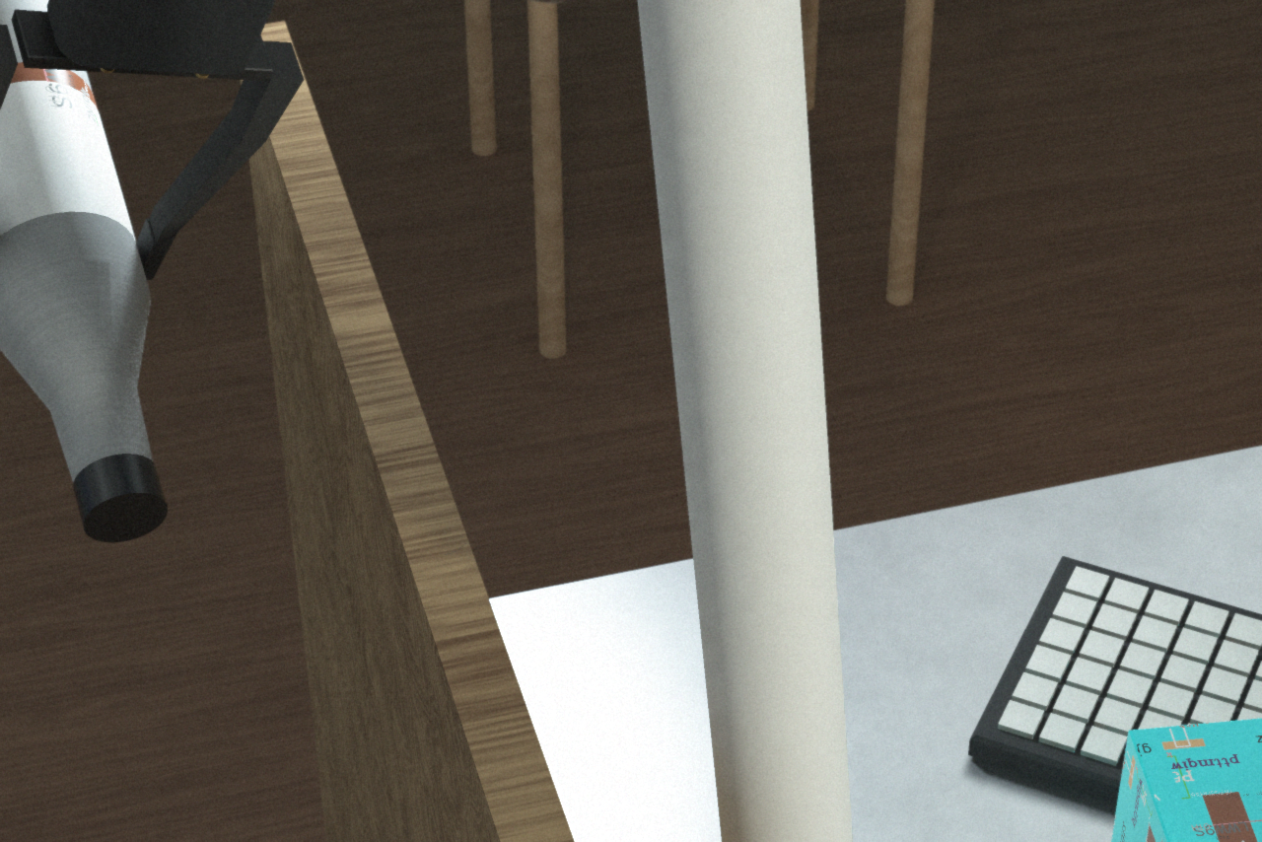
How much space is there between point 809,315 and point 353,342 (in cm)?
26.6

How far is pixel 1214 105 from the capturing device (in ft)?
10.85

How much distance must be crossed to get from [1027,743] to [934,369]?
1718 millimetres

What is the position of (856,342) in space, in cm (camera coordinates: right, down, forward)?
(23.7, -8.2, 297.3)

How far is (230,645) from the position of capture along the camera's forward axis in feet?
8.64

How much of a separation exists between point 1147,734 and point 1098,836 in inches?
9.41

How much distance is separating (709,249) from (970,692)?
0.61 m

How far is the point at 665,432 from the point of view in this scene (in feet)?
9.39

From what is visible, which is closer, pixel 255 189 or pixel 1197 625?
pixel 255 189

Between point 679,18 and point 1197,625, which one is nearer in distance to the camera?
point 679,18

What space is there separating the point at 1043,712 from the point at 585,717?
204 millimetres

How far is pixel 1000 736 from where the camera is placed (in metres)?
1.24

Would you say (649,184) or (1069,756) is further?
(649,184)

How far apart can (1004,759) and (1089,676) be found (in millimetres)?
59

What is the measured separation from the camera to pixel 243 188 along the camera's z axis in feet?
10.47

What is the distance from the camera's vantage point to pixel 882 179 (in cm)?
319.7

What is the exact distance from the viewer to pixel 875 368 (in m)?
2.94

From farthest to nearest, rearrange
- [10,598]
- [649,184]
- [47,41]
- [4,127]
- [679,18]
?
1. [649,184]
2. [10,598]
3. [4,127]
4. [47,41]
5. [679,18]

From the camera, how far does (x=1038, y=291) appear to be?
3.04 meters

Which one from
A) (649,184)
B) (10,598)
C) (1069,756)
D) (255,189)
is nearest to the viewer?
(255,189)

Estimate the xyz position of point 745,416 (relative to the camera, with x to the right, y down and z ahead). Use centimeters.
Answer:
(3.0, -0.1, 74.0)

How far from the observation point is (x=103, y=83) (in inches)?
132.20

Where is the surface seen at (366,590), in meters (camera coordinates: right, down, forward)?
(-0.095, 0.061, 1.014)
